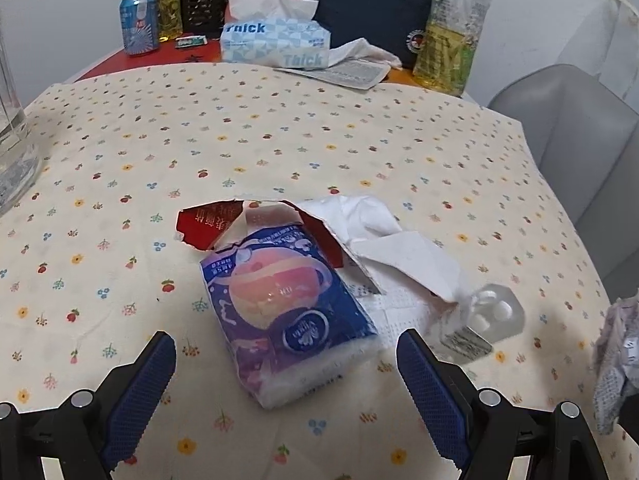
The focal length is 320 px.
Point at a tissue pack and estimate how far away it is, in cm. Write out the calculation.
Pixel: (289, 316)
Opposite edges: (227, 340), (340, 281)
Span in pixels = sqrt((340 - 227)^2 + (340 - 281)^2) = 127 px
Actual span ≈ 5.4 cm
Distance from the camera = focal length * actual span / span in pixels = 320 * 5.4 / 127 = 13.6 cm
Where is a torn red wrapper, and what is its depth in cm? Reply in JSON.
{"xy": [207, 224], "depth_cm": 14.8}
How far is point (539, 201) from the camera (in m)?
0.238
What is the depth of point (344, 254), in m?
0.143
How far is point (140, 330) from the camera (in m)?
0.138
